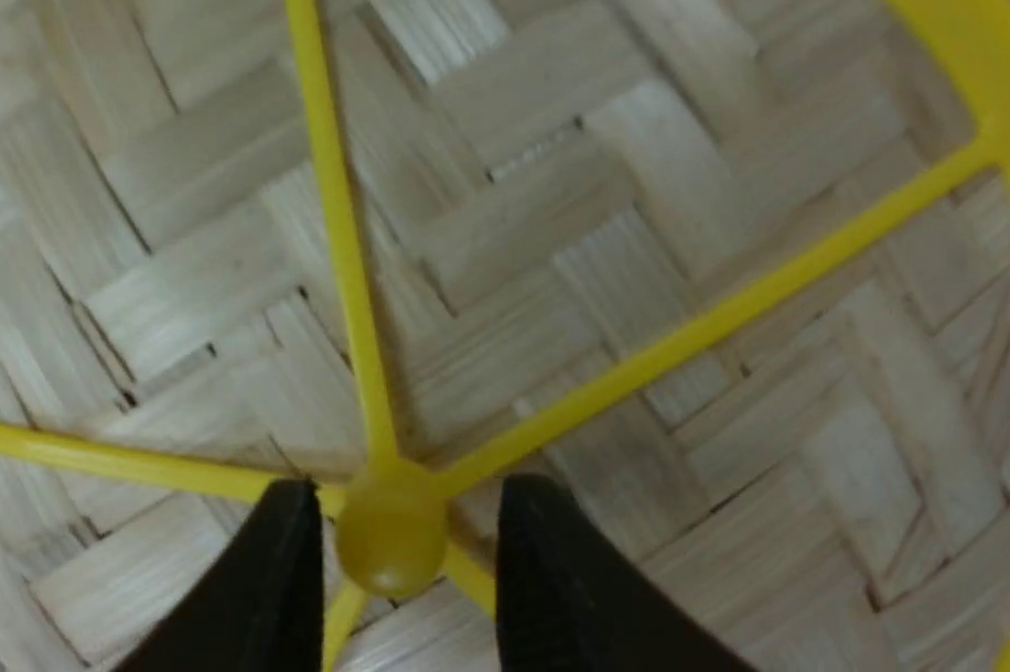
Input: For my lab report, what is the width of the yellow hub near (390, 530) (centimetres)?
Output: 1.4
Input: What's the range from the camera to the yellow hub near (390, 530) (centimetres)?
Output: 12.8
